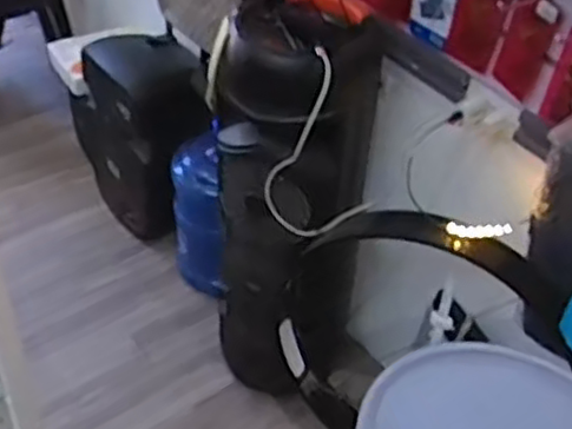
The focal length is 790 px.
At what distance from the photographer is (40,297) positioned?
6.381ft

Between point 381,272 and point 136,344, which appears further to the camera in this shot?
point 136,344

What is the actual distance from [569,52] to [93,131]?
1.367m

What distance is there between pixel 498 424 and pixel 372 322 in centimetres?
48.9

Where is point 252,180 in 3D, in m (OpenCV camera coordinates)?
(-0.057, -0.058, 1.402)

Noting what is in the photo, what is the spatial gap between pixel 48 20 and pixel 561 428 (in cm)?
188.0

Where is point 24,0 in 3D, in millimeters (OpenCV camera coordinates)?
(-724, -591, 2246)

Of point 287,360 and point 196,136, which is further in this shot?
point 196,136

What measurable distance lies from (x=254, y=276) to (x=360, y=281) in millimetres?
314

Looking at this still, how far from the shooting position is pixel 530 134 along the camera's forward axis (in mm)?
1203

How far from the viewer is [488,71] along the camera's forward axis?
123.8 cm

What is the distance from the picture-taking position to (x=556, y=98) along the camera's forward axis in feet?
3.555

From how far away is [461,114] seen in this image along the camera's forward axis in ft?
4.333

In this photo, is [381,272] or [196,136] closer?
[381,272]

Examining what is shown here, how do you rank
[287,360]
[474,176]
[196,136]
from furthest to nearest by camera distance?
1. [196,136]
2. [287,360]
3. [474,176]

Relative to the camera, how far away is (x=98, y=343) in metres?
1.915

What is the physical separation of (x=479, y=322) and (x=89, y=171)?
129.8 centimetres

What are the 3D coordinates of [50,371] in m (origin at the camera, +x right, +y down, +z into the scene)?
(-0.567, 0.381, 1.903)

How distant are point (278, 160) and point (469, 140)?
31.9 cm

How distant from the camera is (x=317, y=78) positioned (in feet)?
4.067

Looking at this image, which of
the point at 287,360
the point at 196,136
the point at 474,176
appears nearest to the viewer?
the point at 474,176

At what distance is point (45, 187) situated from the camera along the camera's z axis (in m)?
2.164

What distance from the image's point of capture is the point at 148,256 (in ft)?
6.661
